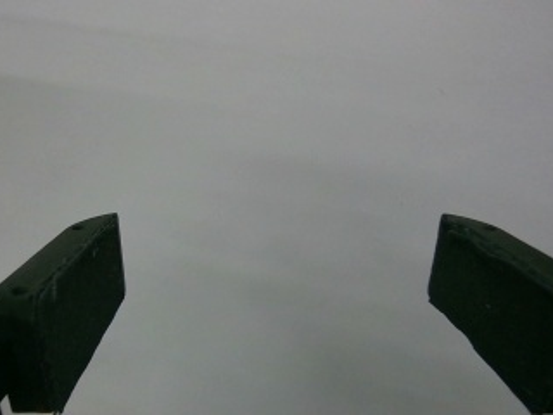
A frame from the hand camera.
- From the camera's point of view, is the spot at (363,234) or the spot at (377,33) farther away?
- the spot at (377,33)
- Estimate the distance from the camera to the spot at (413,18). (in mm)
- about 272 millimeters
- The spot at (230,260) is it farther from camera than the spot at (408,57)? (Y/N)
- N
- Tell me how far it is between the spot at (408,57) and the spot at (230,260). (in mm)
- about 178 millimeters
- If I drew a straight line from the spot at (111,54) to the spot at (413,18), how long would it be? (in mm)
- about 210 millimeters
